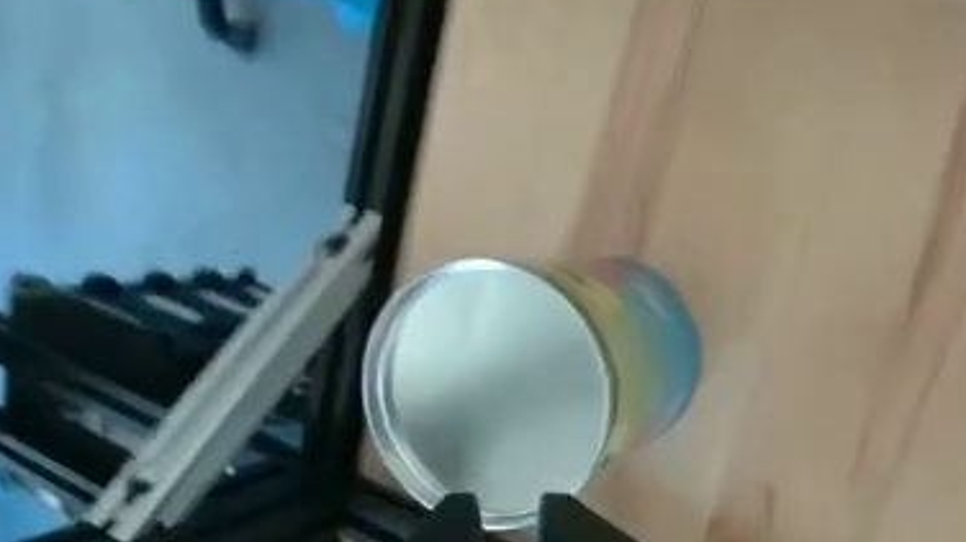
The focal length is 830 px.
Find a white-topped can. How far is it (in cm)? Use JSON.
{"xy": [491, 399], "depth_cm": 20.0}
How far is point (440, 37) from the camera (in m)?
0.30
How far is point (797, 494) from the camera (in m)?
0.26
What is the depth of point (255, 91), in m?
1.28
